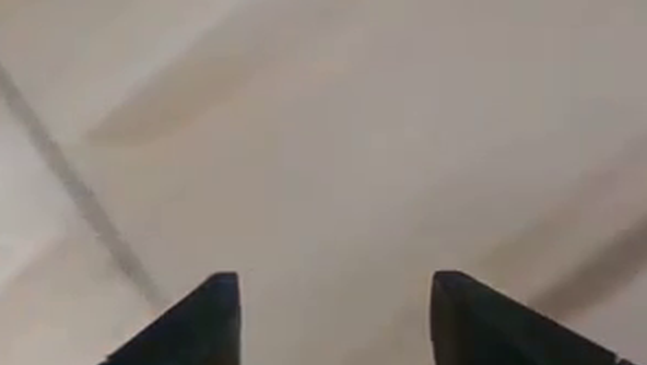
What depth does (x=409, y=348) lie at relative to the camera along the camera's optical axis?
19.6 cm

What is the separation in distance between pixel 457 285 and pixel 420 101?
10.1 cm

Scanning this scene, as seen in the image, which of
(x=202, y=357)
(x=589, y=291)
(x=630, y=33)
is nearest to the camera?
(x=202, y=357)

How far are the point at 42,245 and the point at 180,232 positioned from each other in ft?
0.243

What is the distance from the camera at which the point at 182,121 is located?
20.3cm

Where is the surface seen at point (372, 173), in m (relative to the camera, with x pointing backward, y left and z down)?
(-0.196, -0.013, -0.002)

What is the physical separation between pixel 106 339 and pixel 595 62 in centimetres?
18.0

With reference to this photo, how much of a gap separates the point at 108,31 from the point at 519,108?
0.119 metres

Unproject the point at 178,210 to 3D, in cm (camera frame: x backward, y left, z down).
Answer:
(-20.2, 4.2, 0.8)

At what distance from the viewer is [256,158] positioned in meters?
0.200

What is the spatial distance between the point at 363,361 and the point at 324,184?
0.164ft

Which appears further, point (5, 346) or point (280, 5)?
point (5, 346)

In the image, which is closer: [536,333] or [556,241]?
[536,333]

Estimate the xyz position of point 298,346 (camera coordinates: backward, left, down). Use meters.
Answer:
(-0.198, 0.007, 0.046)

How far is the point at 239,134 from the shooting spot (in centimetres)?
20.1

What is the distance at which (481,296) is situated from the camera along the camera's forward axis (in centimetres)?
9.7

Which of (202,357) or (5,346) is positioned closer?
(202,357)

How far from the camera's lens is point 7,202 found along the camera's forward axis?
247 millimetres

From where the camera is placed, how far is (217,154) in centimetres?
20.1

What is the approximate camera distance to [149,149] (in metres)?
0.204

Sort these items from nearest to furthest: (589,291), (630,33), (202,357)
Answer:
(202,357) < (630,33) < (589,291)

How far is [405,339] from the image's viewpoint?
0.642ft

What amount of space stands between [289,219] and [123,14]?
7.8 cm
